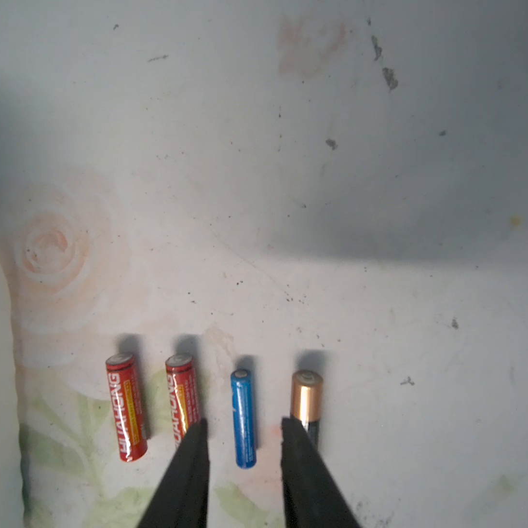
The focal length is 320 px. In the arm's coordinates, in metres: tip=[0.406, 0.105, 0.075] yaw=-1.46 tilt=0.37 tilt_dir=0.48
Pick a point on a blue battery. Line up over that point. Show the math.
Blue battery: at (243, 401)
Going straight down, the gripper lands at: (253, 341)
Error right in the picture ≈ -0.004 m
Error up in the picture ≈ -0.024 m
Picture right, in the arm's axes = (cos(yaw), sin(yaw)) = (cos(-1.46), sin(-1.46)) = (0.111, -0.994)
Picture up, in the arm's axes = (-sin(yaw), cos(yaw)) = (0.994, 0.111)
Move = error right × picture right + error up × picture up = -0.004 × (0.111, -0.994) + (-0.024) × (0.994, 0.111) = (-0.024, 0.001) m
New position = tip + move = (0.406, 0.105) + (-0.024, 0.001) = (0.382, 0.106) m
Distance to move = √((-0.024)² + 0.001²) = 0.024 m
Lined up before the move (within 0.02 m)? 0.024 ≥ 0.02, so no
